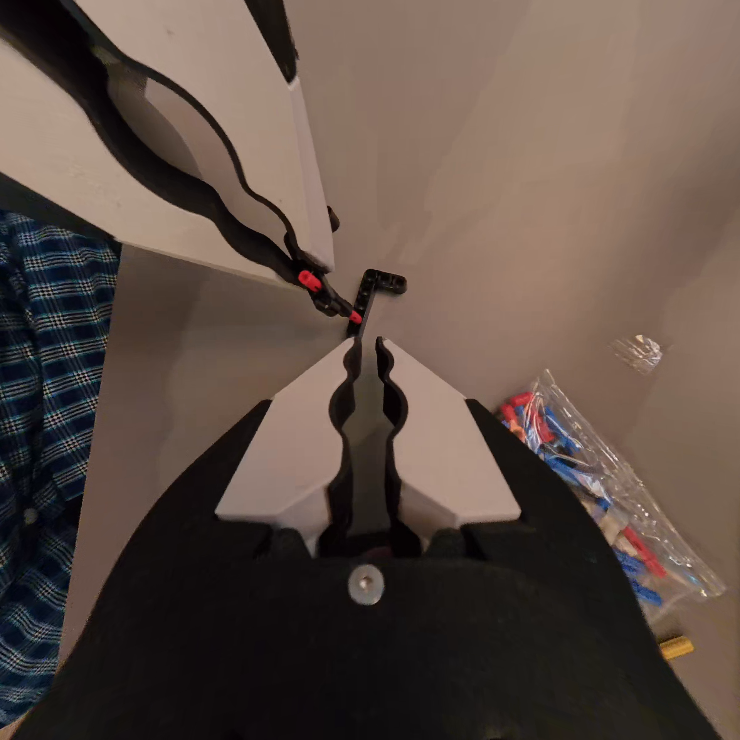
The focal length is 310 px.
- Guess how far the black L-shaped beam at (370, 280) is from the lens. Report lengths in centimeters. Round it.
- Approx. 17cm
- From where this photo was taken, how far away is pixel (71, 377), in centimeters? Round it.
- Approx. 21cm
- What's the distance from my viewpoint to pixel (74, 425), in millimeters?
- Approx. 216mm
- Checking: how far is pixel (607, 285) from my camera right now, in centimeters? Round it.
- Approx. 15cm
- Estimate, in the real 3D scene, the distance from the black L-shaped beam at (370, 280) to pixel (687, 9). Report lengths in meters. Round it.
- Approx. 0.20m
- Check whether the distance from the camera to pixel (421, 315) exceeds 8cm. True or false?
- True
